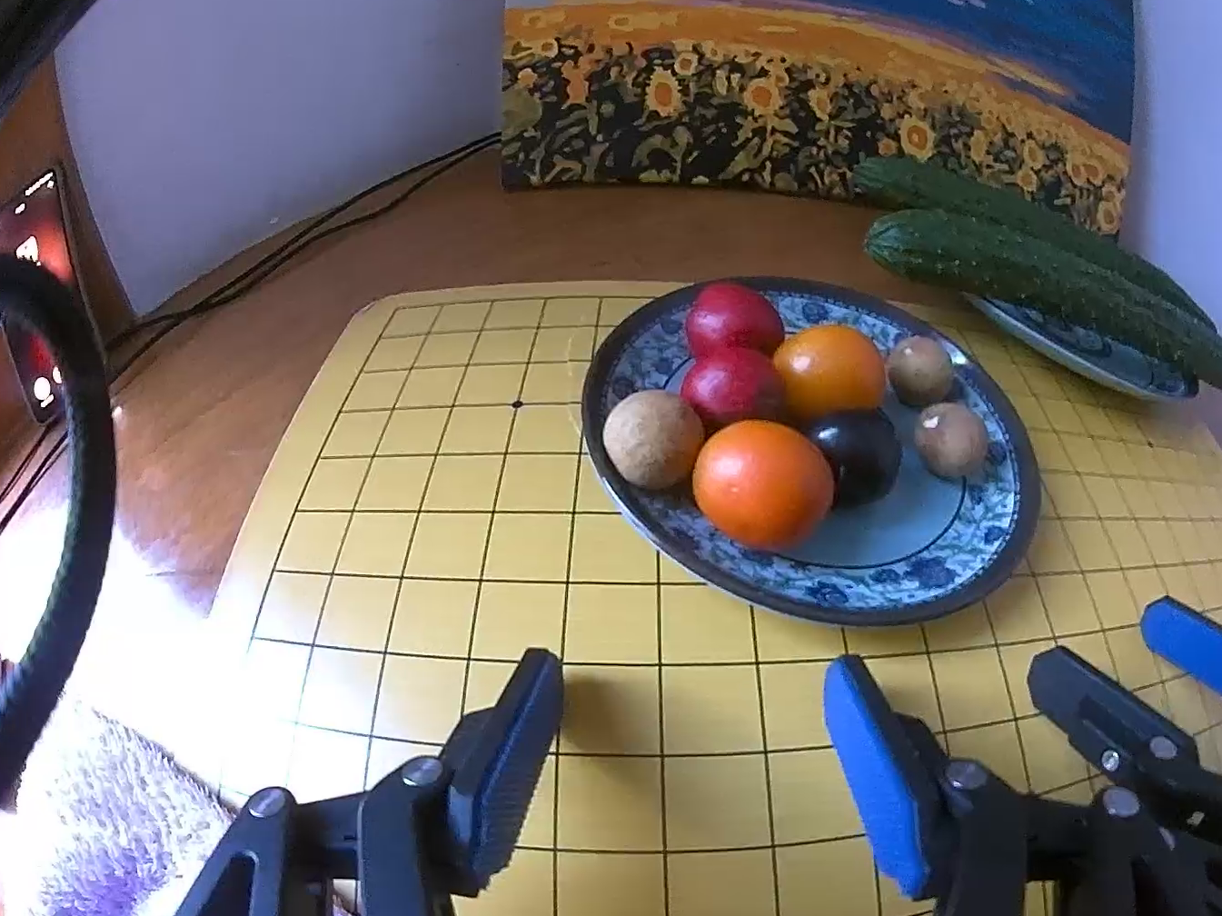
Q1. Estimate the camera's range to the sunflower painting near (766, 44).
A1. about 256 millimetres

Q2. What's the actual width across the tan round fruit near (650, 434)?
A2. about 24 millimetres

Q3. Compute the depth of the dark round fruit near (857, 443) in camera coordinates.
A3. about 141 millimetres

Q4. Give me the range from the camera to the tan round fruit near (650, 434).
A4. about 136 millimetres

